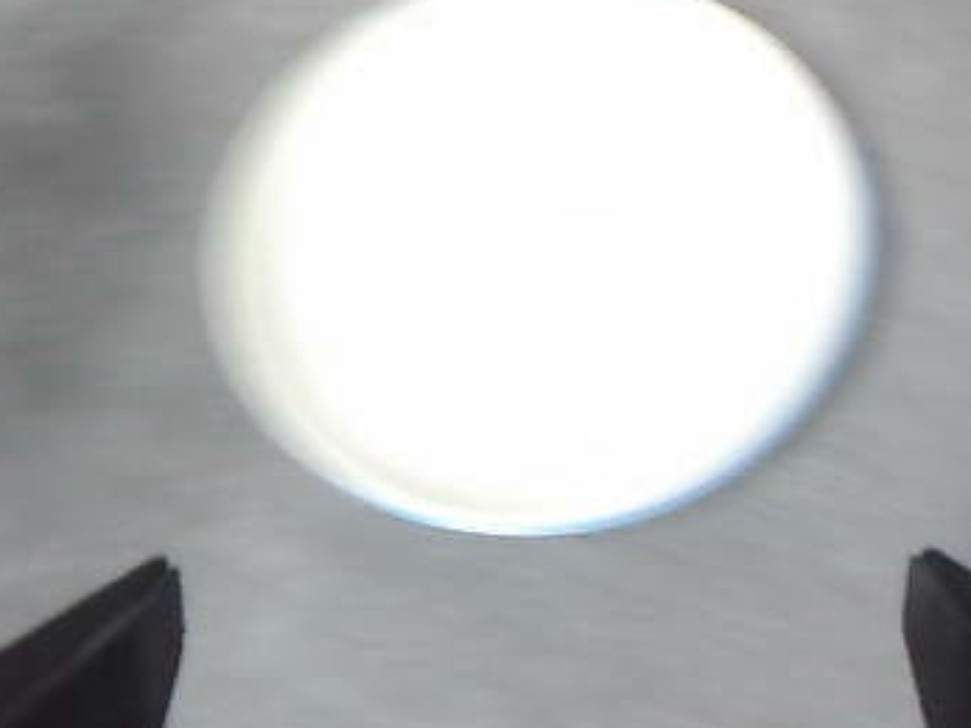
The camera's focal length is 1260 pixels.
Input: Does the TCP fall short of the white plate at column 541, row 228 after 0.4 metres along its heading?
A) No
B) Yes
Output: A
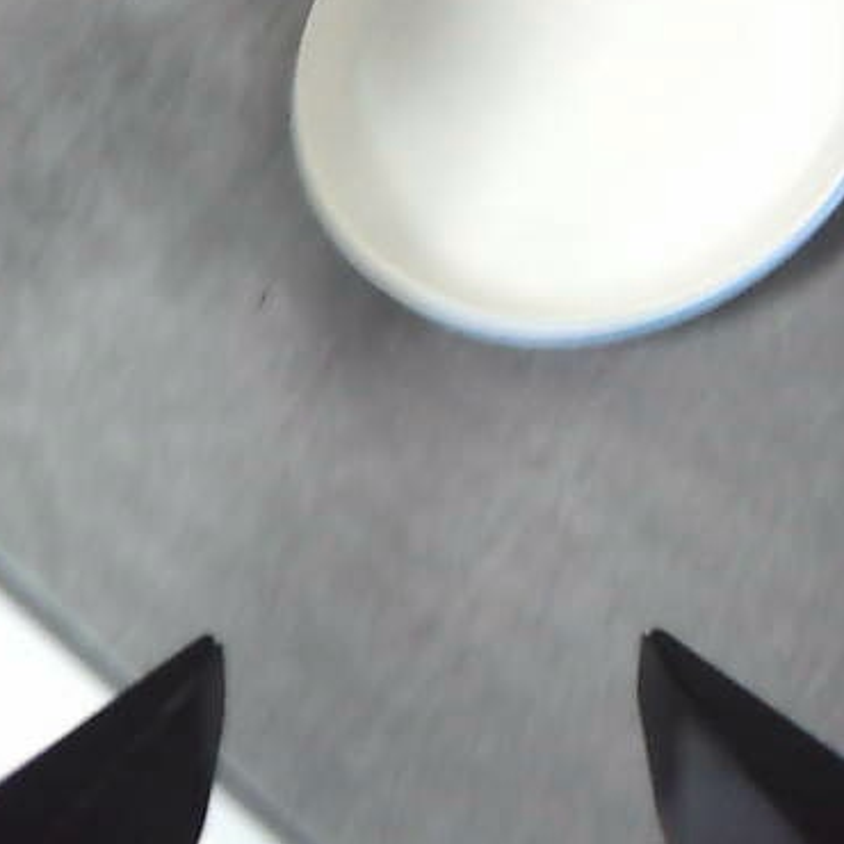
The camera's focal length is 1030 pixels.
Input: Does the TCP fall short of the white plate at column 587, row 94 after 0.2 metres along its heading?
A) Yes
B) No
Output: A
